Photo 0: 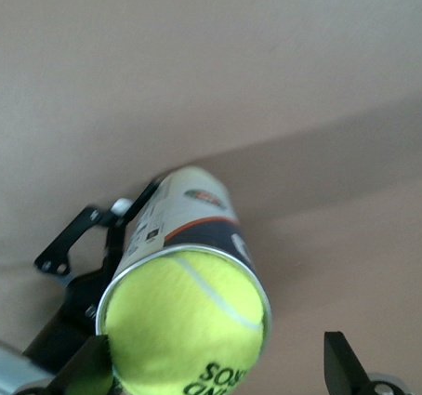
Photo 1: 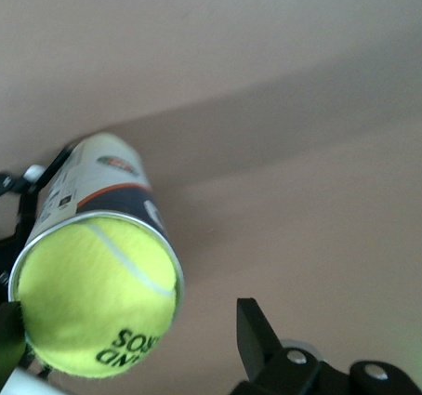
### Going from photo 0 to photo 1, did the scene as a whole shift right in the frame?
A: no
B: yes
A

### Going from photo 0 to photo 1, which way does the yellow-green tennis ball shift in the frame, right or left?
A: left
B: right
A

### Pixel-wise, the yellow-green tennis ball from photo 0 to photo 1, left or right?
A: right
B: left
B

